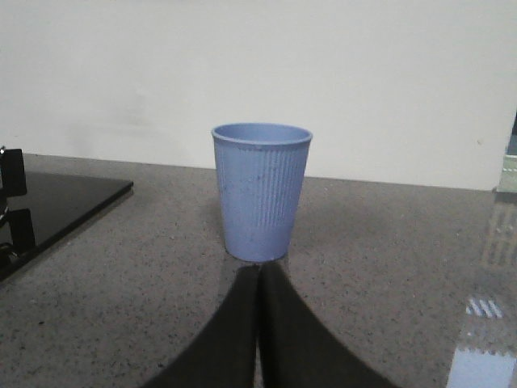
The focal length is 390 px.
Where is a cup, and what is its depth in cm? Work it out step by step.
Location: (260, 191)
Edge pixels: (219, 193), (300, 193)
Span in the image = 300 - 219 = 81 px
Real span ≈ 6.6 cm
Depth = focal length · real span / span in the image = 390 · 6.6 / 81 = 31.8 cm
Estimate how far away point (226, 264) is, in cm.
32.8
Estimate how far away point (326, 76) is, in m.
0.53
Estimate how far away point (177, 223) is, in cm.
40.4
